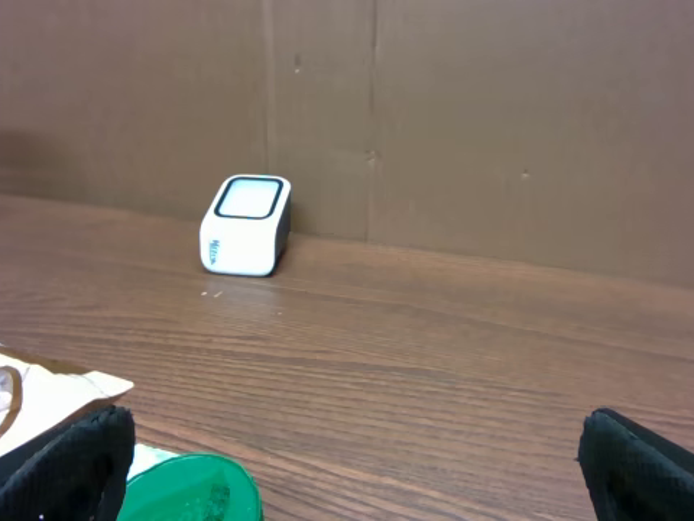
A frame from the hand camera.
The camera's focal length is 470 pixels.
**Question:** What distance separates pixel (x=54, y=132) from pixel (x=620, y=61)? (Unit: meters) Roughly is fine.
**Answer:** Roughly 0.82 m in a straight line.

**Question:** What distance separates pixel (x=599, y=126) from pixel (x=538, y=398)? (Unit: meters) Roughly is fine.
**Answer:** Roughly 0.32 m in a straight line.

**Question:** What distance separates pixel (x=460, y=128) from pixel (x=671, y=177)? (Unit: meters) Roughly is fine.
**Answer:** Roughly 0.24 m in a straight line.

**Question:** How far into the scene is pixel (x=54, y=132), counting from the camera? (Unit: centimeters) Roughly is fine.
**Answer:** Around 77 cm.

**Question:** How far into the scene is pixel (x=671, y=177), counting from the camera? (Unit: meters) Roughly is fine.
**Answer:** Around 0.51 m.

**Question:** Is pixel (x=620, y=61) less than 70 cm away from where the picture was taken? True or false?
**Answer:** true

